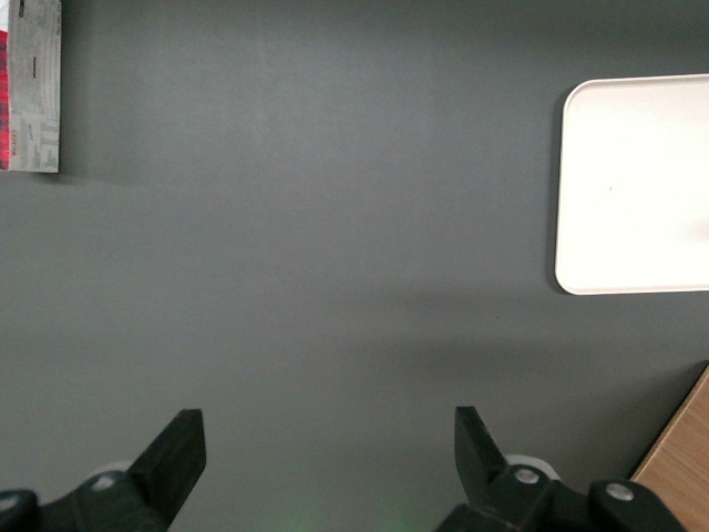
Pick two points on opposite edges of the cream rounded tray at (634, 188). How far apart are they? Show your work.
True size: about 26.5 cm
Edge pixels: (632, 79), (632, 292)
Size in pixels = 292 - 79 = 213 px
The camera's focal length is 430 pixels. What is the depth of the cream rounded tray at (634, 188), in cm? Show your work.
Distance from the camera = focal length * true size / size in pixels = 430 * 26.5 / 213 = 53.5 cm
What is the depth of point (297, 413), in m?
0.618
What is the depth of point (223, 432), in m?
0.630
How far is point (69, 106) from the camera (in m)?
0.545
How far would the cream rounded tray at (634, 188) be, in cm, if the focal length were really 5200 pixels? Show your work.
Distance from the camera = focal length * true size / size in pixels = 5200 * 26.5 / 213 = 646.9 cm
